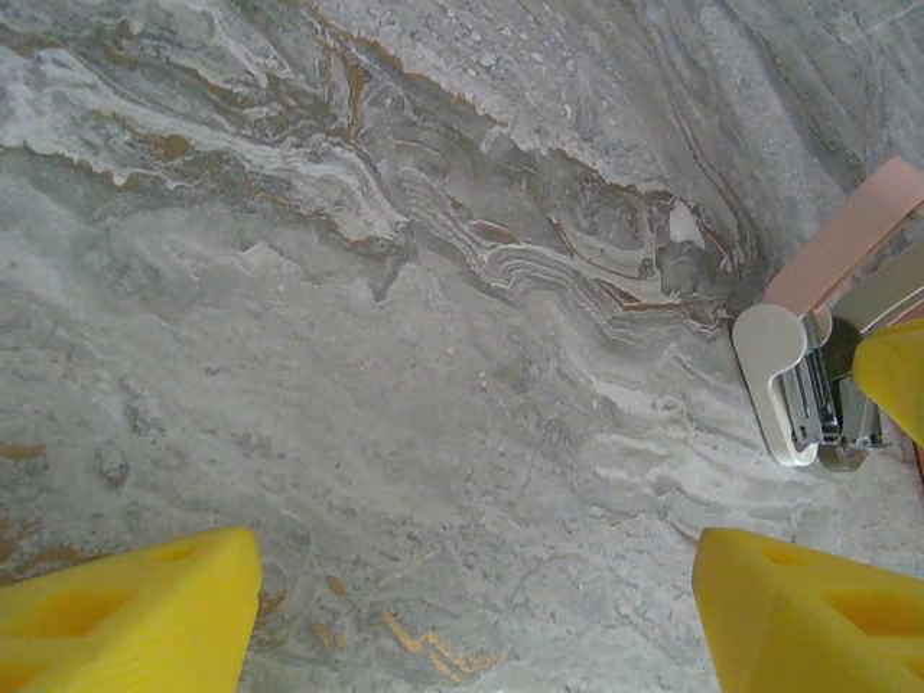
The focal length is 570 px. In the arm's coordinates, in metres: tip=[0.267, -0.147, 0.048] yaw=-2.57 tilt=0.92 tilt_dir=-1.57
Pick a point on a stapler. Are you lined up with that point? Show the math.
Stapler: pixel (794, 342)
Going straight down, the gripper lands at: (381, 549)
Error right in the picture: about 0.145 m
Error up in the picture: about 0.065 m
Picture right, in the arm's axes = (cos(yaw), sin(yaw)) = (cos(-2.57), sin(-2.57)) = (-0.841, -0.541)
Picture up, in the arm's axes = (-sin(yaw), cos(yaw)) = (0.541, -0.841)
Move = error right * picture right + error up * picture up = 0.145 * (-0.841, -0.541) + 0.065 * (0.541, -0.841) = (-0.087, -0.133) m
Target = tip + move = (0.267, -0.147) + (-0.087, -0.133) = (0.180, -0.280) m
Distance to move = sqrt((-0.087)^2 + (-0.133)^2) = 0.159 m
Lined up (within 0.02 m)? 0.159 >= 0.02, so no
